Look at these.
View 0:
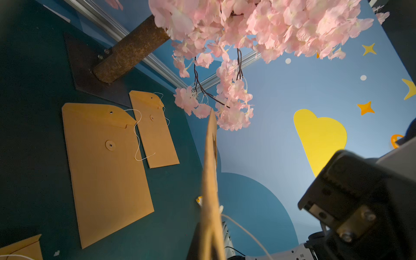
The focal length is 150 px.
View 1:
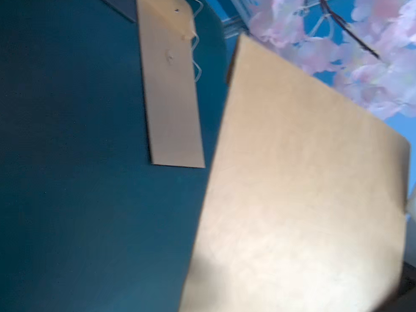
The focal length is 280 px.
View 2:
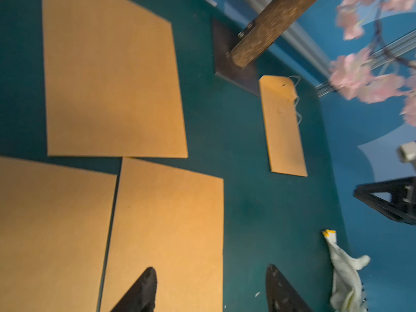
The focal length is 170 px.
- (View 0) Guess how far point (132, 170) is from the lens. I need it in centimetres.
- 36.0 cm.
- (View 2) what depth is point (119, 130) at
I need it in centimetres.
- 23.3 cm.
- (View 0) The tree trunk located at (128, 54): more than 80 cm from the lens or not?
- No.
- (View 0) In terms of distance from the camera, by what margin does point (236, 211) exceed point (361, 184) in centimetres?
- 67.9 cm.
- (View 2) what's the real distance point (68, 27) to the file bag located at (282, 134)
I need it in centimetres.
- 45.5 cm.
